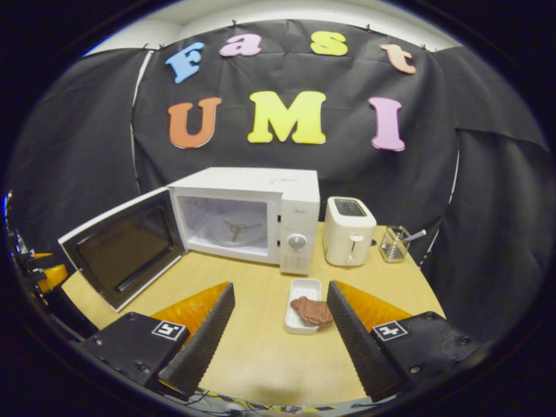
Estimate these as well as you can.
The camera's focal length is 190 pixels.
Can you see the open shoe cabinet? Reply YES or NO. NO.
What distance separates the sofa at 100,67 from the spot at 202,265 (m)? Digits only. Not in the image.
